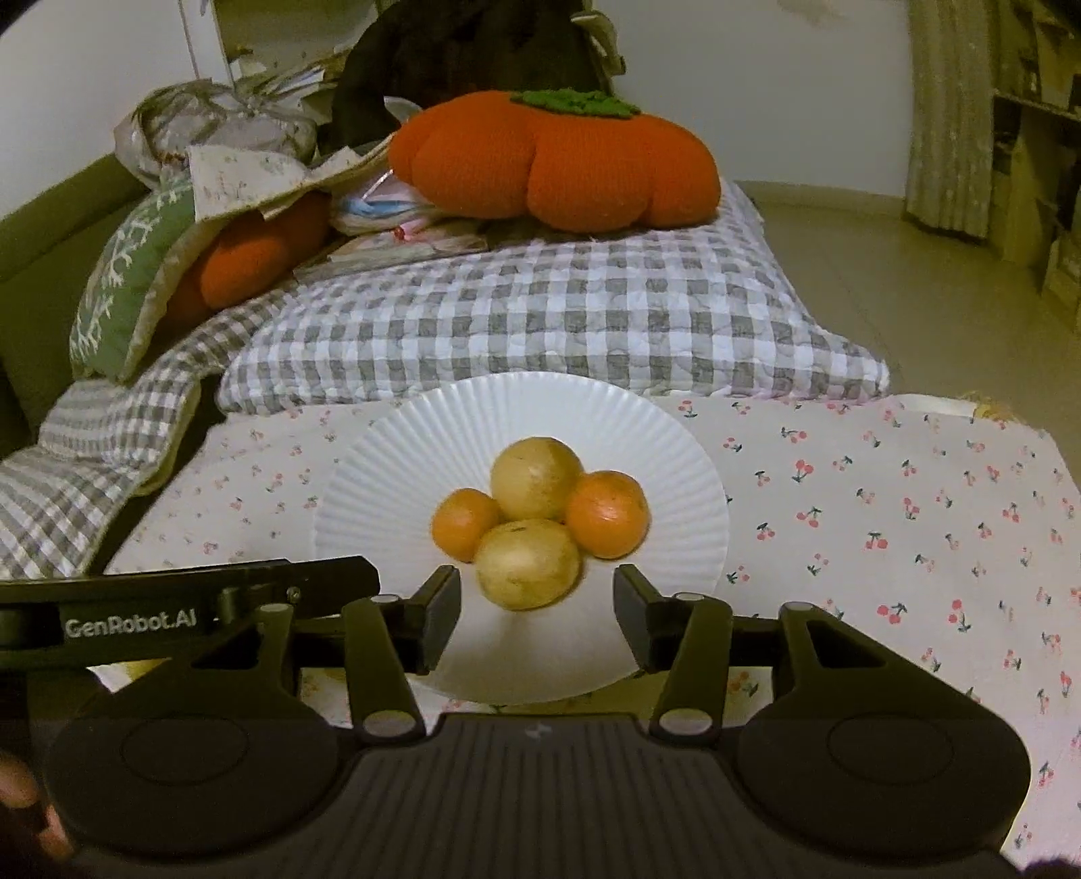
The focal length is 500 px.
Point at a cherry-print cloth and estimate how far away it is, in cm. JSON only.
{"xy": [932, 529], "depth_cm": 22.9}
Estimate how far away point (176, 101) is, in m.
0.672
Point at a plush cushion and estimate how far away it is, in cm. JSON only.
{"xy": [486, 157], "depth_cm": 39.9}
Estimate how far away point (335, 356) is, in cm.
41.9
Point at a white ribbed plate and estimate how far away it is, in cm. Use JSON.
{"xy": [440, 443], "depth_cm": 31.6}
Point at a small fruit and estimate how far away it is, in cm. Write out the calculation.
Pixel: (467, 514)
Endpoints: (443, 550), (484, 493)
Apparent size = √((484 − 443)² + (550 − 493)²) = 70 px
Actual size ≈ 3.7 cm
Depth = focal length × actual size / apparent size = 500 × 3.7 / 70 = 26.4 cm
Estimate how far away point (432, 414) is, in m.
0.324
